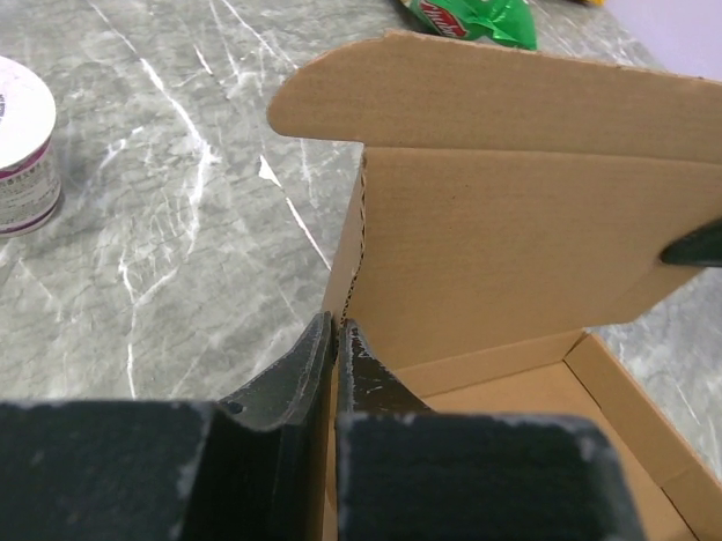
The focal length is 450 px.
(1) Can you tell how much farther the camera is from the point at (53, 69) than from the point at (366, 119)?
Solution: 0.176 m farther.
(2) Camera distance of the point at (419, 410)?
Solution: Maybe 0.077 m.
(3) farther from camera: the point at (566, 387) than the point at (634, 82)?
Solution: Yes
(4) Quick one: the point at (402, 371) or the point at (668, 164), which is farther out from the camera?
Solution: The point at (402, 371) is more distant.
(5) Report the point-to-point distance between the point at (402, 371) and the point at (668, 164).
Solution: ~0.146 m
